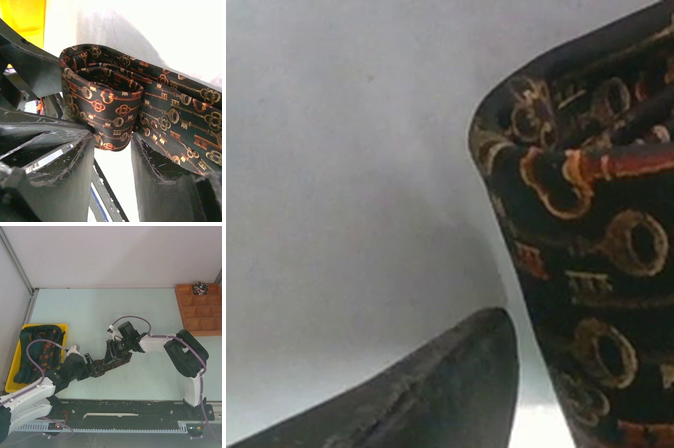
Prompt: Depth estimate for point [404, 341], please. Report lengths in cm.
Response: 15.3

Prompt: Tell me how far into the scene point [422, 114] sits, measured from the camera. Report lengths in cm.
Response: 14.5

Prompt: Judging from the image, how far is point [404, 341] from point [533, 395]? Report lengths in cm.
Response: 2.6

Prompt: What's the distance to point [533, 395] from the camera position? Report lengths in cm.
Response: 16.3

Prompt: what depth is point [388, 230] at
Report lengths in cm.
Response: 14.8

